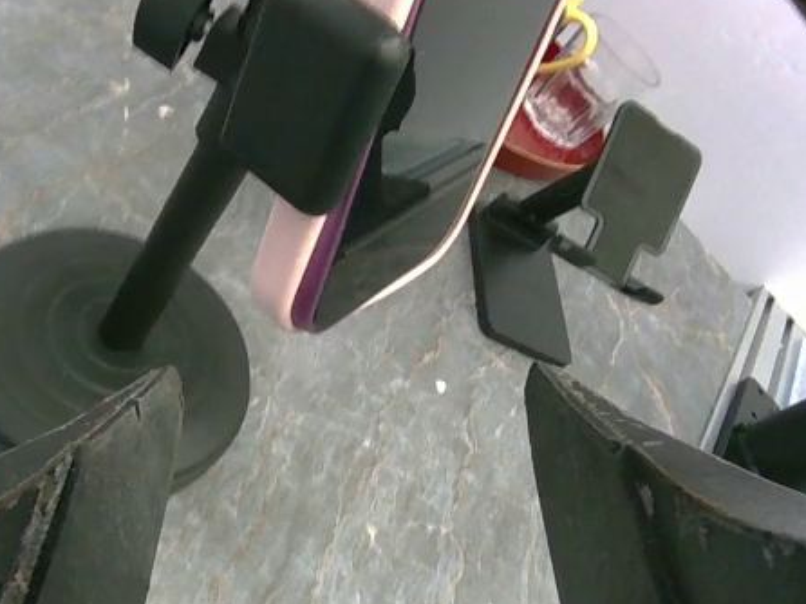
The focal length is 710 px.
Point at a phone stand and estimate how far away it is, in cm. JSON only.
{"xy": [635, 190], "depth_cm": 39.4}
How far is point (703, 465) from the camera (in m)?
0.093
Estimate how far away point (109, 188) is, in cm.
31.9
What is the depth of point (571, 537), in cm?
11.8
